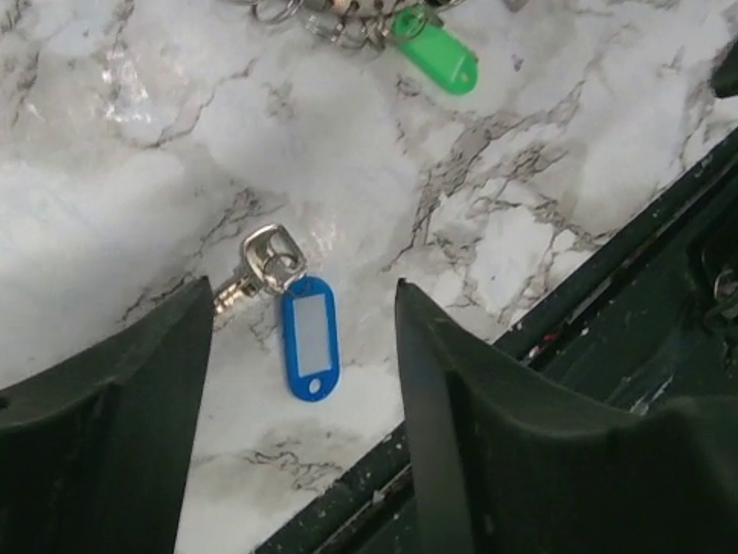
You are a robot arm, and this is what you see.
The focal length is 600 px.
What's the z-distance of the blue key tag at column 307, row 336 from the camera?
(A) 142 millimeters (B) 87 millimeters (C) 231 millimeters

(C) 231 millimeters

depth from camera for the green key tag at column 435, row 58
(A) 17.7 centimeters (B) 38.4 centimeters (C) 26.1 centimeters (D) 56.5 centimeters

(C) 26.1 centimeters

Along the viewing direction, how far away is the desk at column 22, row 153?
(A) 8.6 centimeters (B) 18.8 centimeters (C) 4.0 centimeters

(B) 18.8 centimeters

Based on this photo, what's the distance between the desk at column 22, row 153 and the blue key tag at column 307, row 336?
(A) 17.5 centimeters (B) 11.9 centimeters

(B) 11.9 centimeters

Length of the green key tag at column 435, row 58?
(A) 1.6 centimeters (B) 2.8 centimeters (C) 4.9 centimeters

(C) 4.9 centimeters

